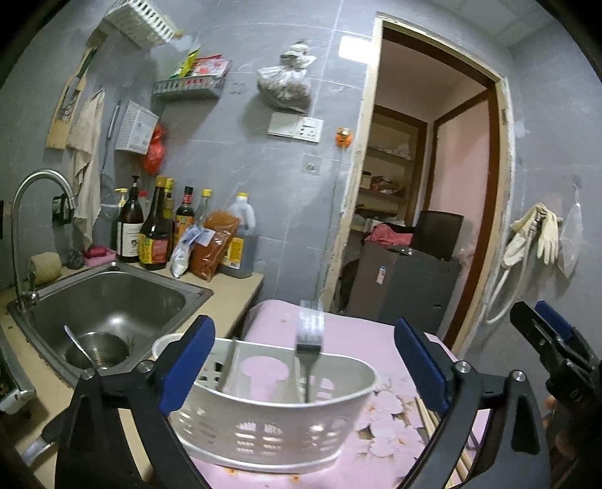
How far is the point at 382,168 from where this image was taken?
1997 millimetres

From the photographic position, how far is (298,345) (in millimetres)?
205

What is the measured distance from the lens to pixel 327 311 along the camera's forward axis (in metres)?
0.823

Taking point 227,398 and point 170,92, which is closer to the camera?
point 227,398

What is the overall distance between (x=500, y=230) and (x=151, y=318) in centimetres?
134.2

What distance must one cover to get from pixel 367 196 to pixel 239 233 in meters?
1.618

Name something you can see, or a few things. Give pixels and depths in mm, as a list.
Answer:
- fork (310, 340): 206 mm
- white caddy (274, 425): 135 mm
- pink-clothed worktop (353, 331): 494 mm

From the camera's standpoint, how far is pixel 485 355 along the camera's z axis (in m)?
0.756

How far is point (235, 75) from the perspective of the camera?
2.110 ft

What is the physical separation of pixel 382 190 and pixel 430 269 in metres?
1.059

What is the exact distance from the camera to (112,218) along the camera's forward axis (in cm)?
54.6

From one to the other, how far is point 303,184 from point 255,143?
0.215m

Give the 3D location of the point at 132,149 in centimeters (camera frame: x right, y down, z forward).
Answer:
(-52.9, -32.5, 52.0)

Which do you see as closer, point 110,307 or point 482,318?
point 110,307

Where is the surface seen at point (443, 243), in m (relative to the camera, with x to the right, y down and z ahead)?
(0.885, -0.068, 1.265)

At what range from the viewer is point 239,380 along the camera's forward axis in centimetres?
19.9

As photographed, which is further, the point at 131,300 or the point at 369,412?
the point at 131,300

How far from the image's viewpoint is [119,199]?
0.571m
